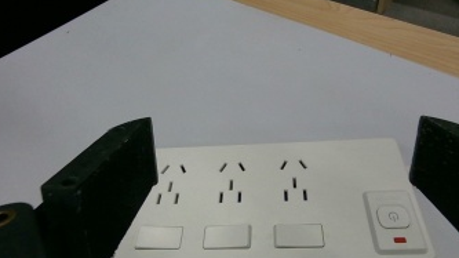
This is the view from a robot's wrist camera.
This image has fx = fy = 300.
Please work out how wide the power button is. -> Approx. 1.3 cm.
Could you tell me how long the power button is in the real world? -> Approx. 1.9 cm.
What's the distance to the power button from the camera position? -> Approx. 18.1 cm.
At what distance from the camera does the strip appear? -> Approx. 19.8 cm.
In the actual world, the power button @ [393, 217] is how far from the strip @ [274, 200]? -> Approx. 7.3 cm.
